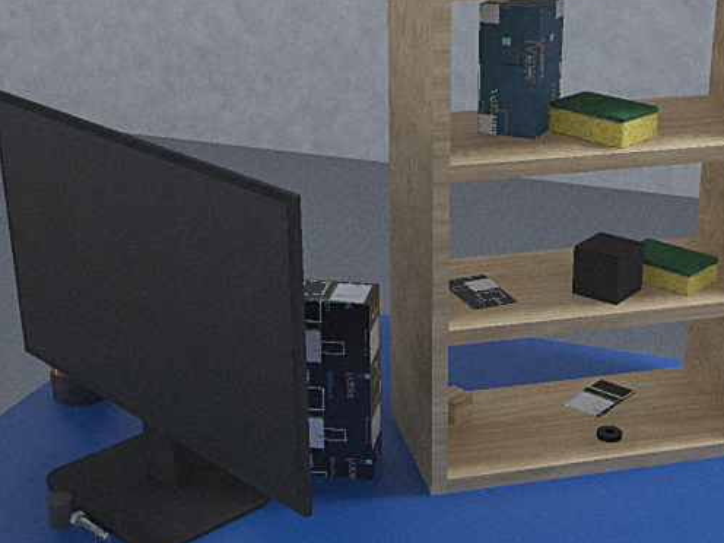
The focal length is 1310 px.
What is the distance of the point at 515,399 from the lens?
5.259 ft

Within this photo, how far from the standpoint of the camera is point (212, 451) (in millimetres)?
1337

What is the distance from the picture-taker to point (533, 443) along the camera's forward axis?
1.502 metres

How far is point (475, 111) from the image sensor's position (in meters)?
1.484

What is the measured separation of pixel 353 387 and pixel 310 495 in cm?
21.0

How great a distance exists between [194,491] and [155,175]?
0.369 meters

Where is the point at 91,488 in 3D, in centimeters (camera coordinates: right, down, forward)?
(-29.7, 23.8, 144.5)

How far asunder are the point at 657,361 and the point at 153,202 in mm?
766

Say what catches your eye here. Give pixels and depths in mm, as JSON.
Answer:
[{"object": "monitor", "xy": [162, 321], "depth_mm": 1339}, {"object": "card", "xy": [599, 397], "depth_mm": 1600}, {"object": "bolt", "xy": [89, 527], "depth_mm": 1370}, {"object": "sponge", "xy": [603, 118], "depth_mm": 1347}]

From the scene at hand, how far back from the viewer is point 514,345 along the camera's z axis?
1.787 m

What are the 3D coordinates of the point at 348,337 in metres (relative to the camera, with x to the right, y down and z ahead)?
(-0.015, 0.071, 1.405)

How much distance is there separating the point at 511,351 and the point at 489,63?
0.518 m

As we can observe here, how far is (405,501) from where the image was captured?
56.09 inches

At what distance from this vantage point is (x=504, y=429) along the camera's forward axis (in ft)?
5.027

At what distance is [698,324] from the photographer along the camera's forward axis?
1.624m
